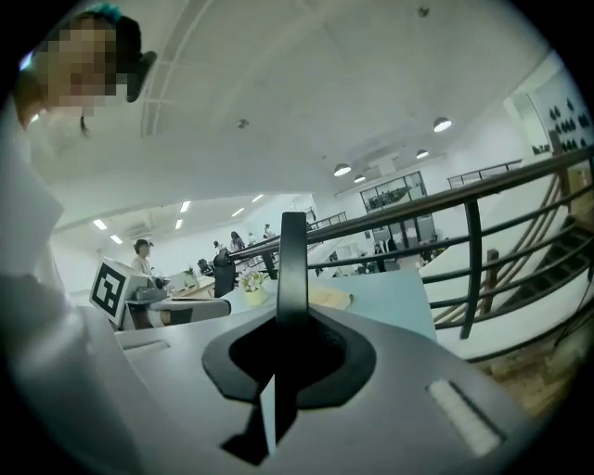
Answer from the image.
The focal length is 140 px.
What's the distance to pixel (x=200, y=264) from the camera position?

5.17m

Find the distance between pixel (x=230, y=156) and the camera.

2.44m

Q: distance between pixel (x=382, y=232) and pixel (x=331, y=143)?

4.94m

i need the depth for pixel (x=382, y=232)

6.32m

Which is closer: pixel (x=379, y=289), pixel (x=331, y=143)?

pixel (x=379, y=289)

